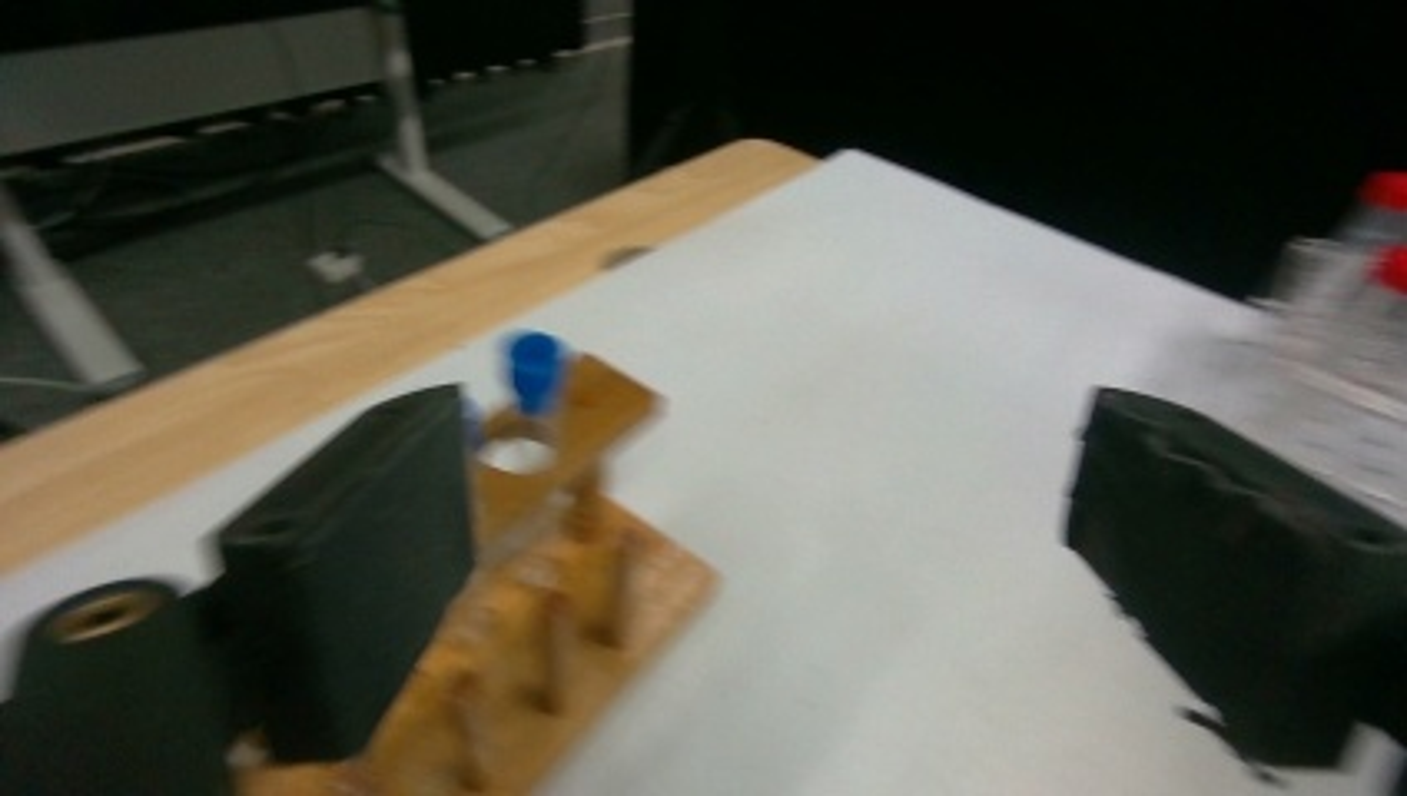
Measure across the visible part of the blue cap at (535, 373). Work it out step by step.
Actual size ≈ 2.1 cm
Edge pixels: (535, 333), (535, 412)
Size in the image = 412 − 333 = 79 px
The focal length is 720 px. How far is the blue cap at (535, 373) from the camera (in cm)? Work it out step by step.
Depth = focal length × actual size / size in the image = 720 × 2.1 / 79 = 19.1 cm
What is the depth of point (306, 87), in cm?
150.3
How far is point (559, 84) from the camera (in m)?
2.323
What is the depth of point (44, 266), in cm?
126.9
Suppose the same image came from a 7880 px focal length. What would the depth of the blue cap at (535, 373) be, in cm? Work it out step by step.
Depth = focal length × actual size / size in the image = 7880 × 2.1 / 79 = 209.5 cm
